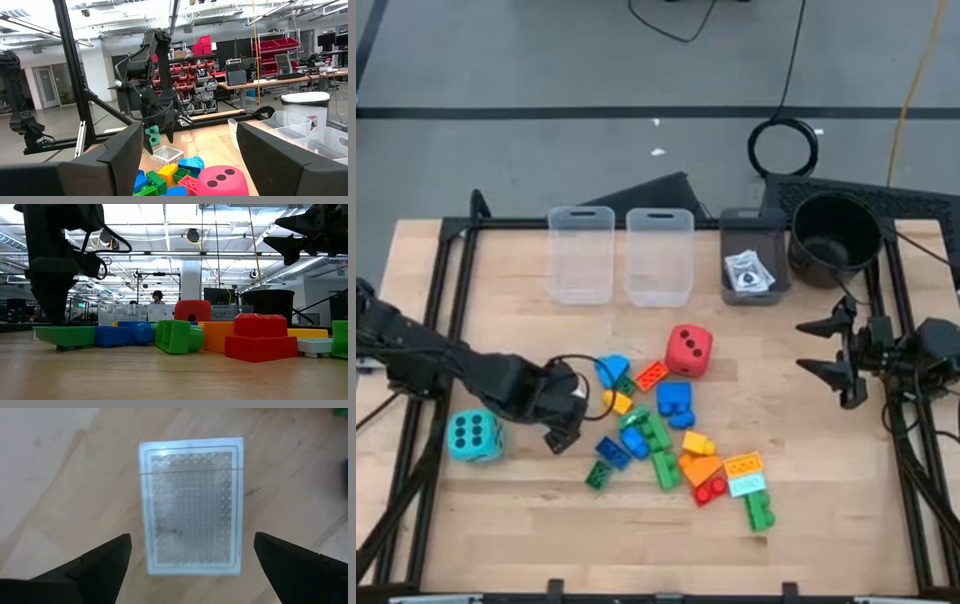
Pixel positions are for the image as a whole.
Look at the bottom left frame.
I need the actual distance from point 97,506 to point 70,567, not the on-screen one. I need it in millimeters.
88 millimetres
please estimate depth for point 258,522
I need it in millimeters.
138 millimetres
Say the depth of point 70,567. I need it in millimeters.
65 millimetres
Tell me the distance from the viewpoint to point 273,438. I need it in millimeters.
126 millimetres
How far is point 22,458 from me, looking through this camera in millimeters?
142 millimetres
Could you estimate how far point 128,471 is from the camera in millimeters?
138 millimetres
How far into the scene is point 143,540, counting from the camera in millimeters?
148 millimetres
